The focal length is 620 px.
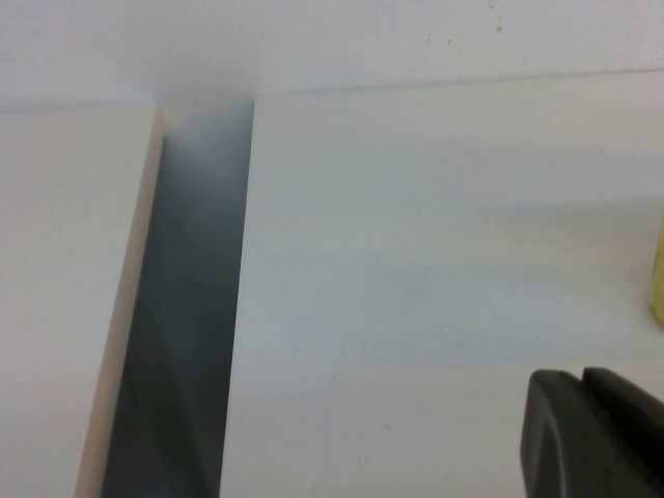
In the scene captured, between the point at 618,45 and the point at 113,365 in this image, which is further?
the point at 618,45

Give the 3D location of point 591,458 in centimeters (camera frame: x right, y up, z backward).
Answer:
(3.4, -2.6, -8.1)

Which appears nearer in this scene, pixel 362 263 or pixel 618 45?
pixel 362 263

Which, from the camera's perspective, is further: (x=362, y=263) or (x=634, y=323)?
(x=362, y=263)

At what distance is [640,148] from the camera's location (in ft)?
1.59

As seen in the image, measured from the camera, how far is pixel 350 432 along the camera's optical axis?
11.89 inches

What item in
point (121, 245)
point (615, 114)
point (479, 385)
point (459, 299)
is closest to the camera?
point (479, 385)

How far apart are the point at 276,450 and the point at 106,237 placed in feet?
0.71

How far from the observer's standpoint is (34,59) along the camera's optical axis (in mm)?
556

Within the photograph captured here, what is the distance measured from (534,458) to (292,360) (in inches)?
9.45

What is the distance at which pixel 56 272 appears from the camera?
407mm

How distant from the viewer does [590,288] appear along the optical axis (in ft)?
1.21

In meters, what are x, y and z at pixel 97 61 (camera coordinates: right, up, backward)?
(-0.205, 0.174, -0.560)

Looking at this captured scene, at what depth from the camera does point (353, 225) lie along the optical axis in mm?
430

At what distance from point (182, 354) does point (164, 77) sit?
0.35m

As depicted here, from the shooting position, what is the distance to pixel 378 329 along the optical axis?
1.160 feet

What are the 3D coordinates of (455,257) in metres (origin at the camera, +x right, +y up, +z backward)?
(0.081, 0.000, -0.398)

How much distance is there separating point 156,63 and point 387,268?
0.31 meters

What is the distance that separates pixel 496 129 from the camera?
52.0cm

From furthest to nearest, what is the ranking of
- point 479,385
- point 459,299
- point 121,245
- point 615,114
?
point 615,114 → point 121,245 → point 459,299 → point 479,385

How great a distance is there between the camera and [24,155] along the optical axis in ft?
1.72

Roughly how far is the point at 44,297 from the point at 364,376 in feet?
0.68

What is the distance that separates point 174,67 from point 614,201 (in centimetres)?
38.3
